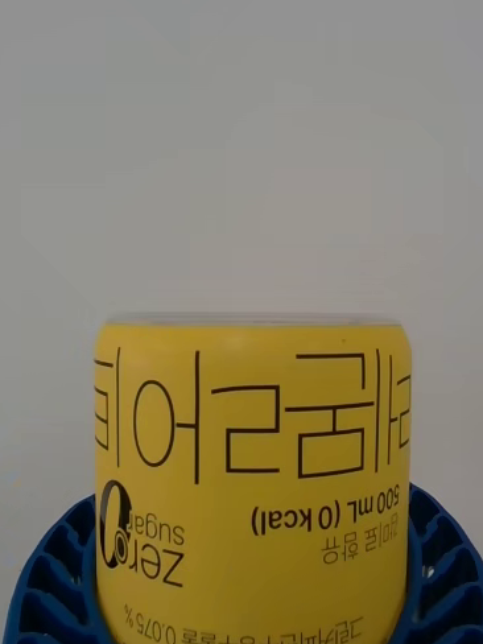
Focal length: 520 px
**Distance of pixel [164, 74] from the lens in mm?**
206 mm from the camera.

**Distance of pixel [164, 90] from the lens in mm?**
206 mm from the camera.

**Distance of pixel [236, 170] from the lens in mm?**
207 mm from the camera.

